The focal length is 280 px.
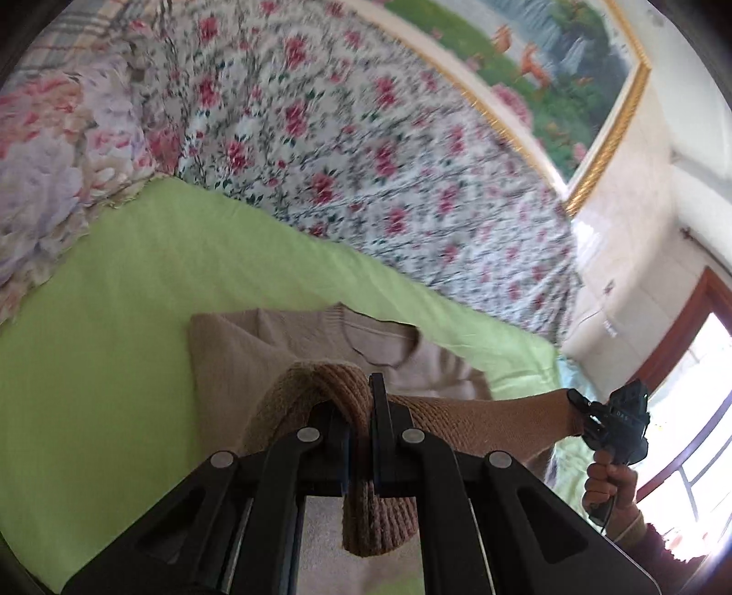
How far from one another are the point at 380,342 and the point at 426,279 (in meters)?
0.23

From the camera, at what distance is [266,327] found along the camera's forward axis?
11.67 inches

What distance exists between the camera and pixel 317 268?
0.42m

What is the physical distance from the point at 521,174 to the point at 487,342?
1.375ft

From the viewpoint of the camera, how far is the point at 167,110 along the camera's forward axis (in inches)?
10.64

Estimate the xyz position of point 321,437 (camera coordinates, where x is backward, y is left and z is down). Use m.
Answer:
(-0.080, 0.013, 0.040)

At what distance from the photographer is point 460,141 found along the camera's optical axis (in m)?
0.42

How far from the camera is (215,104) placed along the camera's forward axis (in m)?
0.29

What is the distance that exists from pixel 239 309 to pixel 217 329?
5.1 cm

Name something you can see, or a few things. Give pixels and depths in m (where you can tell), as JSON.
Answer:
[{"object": "window", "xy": [696, 412]}, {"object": "brown ribbed hem", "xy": [494, 421]}, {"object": "small beige fuzzy sweater", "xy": [237, 353], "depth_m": 0.261}, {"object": "lime-green sheet", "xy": [90, 366]}, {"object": "floral quilt", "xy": [343, 136], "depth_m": 0.368}, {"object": "pink-flowered pillow", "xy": [50, 154]}]

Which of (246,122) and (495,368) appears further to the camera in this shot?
(495,368)

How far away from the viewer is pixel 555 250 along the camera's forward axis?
713 millimetres

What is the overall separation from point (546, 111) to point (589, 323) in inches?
53.70

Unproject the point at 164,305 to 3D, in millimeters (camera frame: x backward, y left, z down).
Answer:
(-243, 208, -1)

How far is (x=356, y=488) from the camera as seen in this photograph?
0.08 metres

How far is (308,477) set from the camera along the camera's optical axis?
0.07 metres

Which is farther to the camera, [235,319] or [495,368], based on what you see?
[495,368]

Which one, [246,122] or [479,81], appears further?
[479,81]
